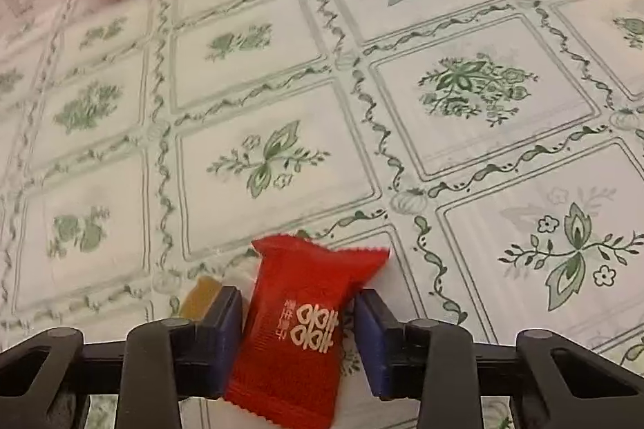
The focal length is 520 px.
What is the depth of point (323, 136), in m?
0.23
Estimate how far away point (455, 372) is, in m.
0.08
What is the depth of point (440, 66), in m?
0.23
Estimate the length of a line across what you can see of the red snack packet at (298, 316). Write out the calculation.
True size ~ 5.4 cm
Edges: (264, 418), (322, 246)
Size in the image = sqrt((322 - 264)**2 + (418 - 246)**2) = 182 px
